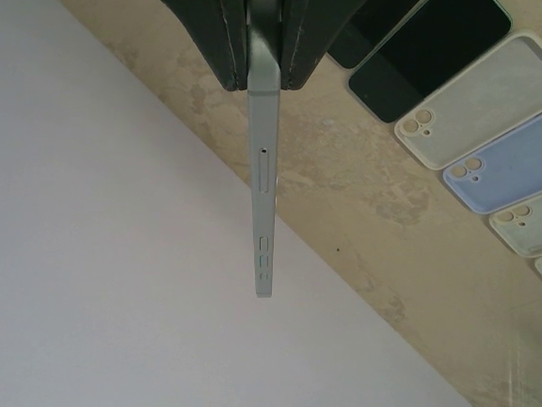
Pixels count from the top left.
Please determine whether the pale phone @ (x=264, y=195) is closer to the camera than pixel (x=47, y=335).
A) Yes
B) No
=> A
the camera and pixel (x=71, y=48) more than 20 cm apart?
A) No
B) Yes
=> B
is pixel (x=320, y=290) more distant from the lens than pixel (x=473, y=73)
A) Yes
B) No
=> A
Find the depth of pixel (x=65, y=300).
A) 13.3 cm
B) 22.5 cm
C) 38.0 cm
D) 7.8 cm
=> C
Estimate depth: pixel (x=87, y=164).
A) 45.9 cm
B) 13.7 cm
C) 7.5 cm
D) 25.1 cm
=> A
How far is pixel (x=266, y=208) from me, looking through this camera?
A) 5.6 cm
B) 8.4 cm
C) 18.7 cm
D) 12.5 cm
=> D
